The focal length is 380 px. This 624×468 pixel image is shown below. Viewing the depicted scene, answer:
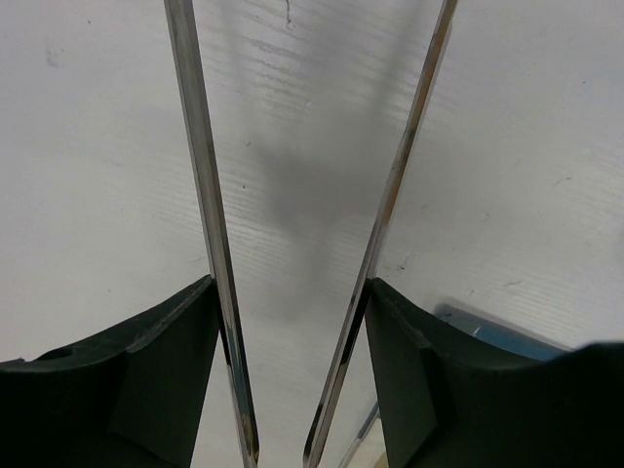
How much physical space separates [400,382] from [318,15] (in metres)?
0.141

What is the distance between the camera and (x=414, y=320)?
0.097 meters

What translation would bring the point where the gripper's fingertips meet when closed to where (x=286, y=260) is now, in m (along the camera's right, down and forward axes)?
(-0.006, -0.006, 0.050)

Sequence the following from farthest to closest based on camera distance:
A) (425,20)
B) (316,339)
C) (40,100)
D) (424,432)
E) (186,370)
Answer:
(316,339) > (40,100) > (425,20) > (186,370) > (424,432)

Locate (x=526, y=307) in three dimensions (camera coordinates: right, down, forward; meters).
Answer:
(0.117, 0.036, 0.203)

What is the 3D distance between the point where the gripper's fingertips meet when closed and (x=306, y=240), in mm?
48

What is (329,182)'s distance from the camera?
0.181m

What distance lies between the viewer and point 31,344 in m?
0.231

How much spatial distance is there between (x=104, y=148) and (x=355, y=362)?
17.5 cm

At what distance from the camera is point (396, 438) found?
0.322 ft

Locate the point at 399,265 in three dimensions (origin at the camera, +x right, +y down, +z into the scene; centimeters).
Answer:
(4.7, 1.3, 19.7)

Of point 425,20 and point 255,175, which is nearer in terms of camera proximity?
point 425,20

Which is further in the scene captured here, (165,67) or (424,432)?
(165,67)

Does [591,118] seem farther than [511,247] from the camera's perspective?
No

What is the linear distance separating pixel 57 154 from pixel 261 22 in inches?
4.58

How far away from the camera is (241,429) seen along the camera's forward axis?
0.823 ft

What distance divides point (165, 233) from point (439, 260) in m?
0.142

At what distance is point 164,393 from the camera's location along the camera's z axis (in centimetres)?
9.2

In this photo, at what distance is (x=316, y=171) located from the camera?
0.179 meters

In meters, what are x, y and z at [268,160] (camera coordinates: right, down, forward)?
(-0.019, -0.037, 0.179)

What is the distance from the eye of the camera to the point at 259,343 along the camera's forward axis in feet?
0.727

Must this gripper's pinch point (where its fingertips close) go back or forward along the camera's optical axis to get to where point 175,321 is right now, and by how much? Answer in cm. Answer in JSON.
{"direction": "back", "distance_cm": 5.1}

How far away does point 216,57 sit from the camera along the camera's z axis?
0.530ft

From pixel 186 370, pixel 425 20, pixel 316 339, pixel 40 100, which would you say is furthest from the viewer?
pixel 316 339

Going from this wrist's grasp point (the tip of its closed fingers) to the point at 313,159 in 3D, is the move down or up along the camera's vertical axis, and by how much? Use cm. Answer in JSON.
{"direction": "up", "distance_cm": 5.4}

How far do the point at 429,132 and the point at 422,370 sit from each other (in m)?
0.125

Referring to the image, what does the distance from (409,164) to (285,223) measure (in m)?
0.066
